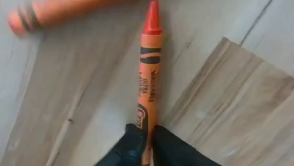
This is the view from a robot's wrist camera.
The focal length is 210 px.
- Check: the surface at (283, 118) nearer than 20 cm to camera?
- yes
